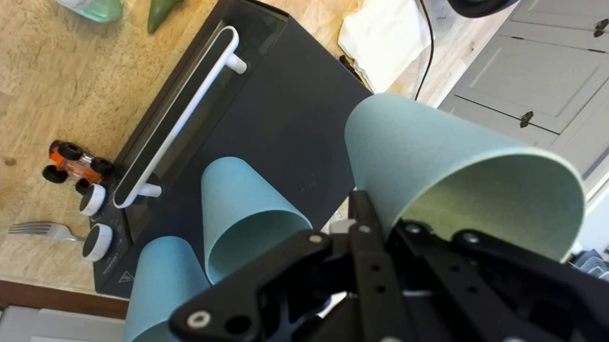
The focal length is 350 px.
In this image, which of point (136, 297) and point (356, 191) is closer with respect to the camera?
point (356, 191)

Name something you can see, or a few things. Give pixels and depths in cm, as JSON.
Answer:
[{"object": "toaster oven", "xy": [290, 133], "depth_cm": 38.1}]

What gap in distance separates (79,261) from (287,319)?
23.41 inches

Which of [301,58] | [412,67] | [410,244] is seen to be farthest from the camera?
[412,67]

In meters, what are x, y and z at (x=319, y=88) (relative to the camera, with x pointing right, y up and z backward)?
(0.013, 0.091, -0.372)

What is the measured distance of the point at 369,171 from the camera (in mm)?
165

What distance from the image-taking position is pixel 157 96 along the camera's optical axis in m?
0.477

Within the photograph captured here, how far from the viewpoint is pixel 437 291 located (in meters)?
0.094

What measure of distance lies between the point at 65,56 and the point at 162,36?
12.0cm

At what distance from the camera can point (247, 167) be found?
1.140 feet

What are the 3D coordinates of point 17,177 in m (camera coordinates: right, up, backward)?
(-0.395, -0.006, -0.475)

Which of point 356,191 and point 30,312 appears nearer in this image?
point 356,191

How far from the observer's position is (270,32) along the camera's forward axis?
1.114 feet

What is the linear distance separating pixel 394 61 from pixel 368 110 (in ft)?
1.527

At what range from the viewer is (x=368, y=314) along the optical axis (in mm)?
77

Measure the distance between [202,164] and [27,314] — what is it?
1730 mm

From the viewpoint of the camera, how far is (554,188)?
0.479 feet

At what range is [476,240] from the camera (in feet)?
0.386
